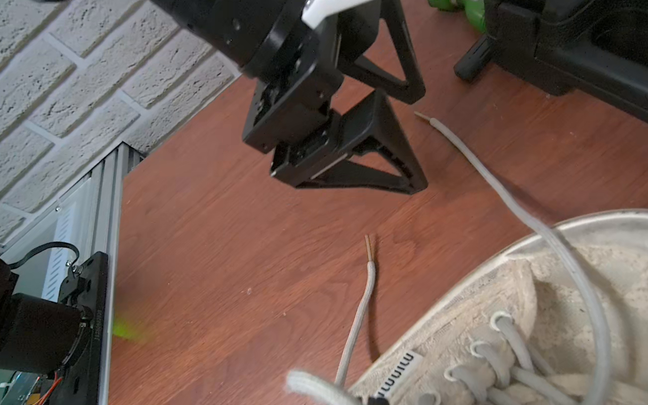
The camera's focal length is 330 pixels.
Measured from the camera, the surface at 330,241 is 26.1 cm away.
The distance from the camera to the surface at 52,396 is 33.8 cm.
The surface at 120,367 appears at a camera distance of 32.6 cm.
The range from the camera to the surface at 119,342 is 34.4 cm.
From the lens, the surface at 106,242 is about 45.6 cm away.
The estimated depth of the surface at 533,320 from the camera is 12.1 cm.
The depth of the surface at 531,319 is 12.1 cm.
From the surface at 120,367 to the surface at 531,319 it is 35.3 cm.
